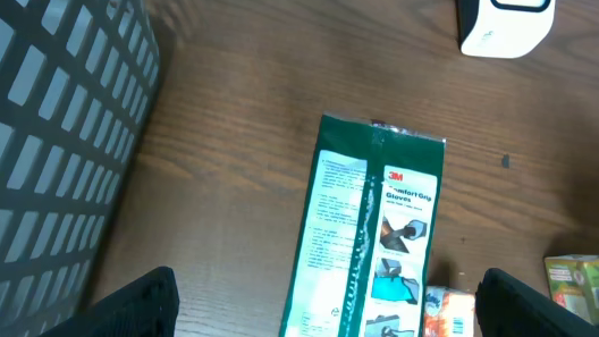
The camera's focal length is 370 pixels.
what depth is the point at (203, 297) at
A) 0.638 meters
B) 0.357 meters
B) 0.357 meters
How far is it from the point at (396, 64) over to the point at (203, 297)?
A) 0.191 meters
B) 0.321 meters
B) 0.321 meters
How far away from the viewer does the point at (373, 132) sit?
A) 0.395 meters
B) 0.180 meters
A) 0.395 meters
